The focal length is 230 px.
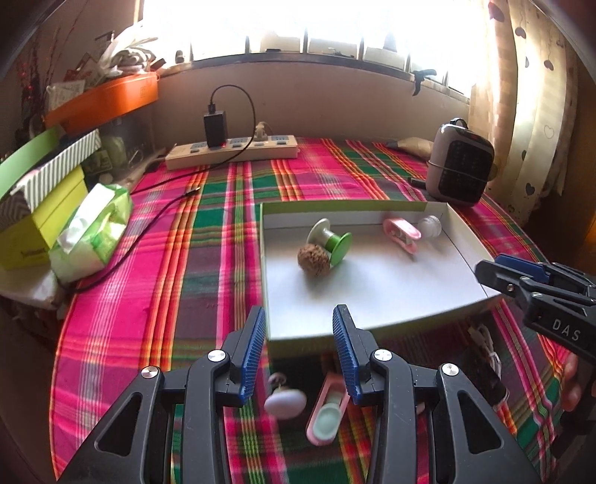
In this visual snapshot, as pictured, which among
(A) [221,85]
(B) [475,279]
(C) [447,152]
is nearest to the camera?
(B) [475,279]

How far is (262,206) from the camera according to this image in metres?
0.23

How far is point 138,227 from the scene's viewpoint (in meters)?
0.25

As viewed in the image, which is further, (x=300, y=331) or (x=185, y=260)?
(x=185, y=260)

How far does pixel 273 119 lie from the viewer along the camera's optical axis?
49.3cm

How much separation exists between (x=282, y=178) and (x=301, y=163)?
0.240ft

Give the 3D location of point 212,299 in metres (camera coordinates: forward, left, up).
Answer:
(0.185, 0.073, -0.039)

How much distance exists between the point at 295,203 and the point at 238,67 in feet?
1.44

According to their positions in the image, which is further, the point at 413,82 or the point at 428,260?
the point at 413,82

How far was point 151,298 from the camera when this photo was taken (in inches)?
7.04

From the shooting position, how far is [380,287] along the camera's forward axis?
20.1cm

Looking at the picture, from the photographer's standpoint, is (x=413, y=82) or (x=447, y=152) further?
(x=413, y=82)

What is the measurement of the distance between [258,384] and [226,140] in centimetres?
42.0

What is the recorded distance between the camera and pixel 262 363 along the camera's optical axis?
5.89 inches

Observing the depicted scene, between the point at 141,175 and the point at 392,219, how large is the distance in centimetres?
45.4

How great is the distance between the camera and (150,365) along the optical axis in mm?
138

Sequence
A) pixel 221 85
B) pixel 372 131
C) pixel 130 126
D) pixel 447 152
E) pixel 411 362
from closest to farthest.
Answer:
pixel 411 362
pixel 447 152
pixel 130 126
pixel 221 85
pixel 372 131

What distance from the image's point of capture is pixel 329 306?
0.18 m

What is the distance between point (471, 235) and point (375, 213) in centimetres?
12.4

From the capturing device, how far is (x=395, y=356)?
0.08m

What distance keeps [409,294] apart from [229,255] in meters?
0.18

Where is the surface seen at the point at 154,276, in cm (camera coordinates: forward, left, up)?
(19.8, 14.3, -2.3)

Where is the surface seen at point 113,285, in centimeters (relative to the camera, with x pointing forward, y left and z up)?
(18.2, 19.4, -3.3)
